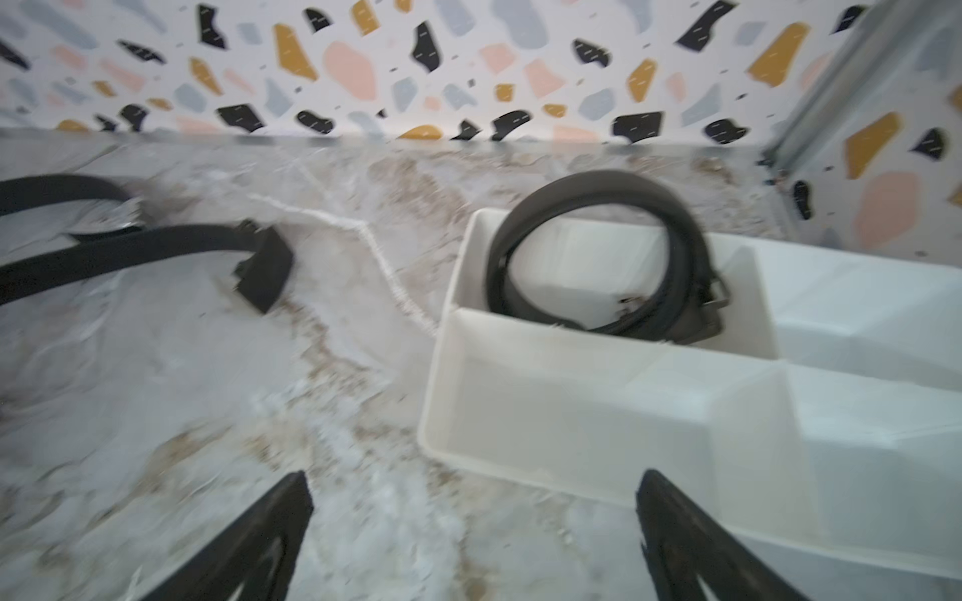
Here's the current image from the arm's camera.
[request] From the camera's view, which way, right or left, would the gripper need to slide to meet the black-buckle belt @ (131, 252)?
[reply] left
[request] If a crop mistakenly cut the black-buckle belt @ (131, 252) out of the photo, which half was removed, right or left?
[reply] left
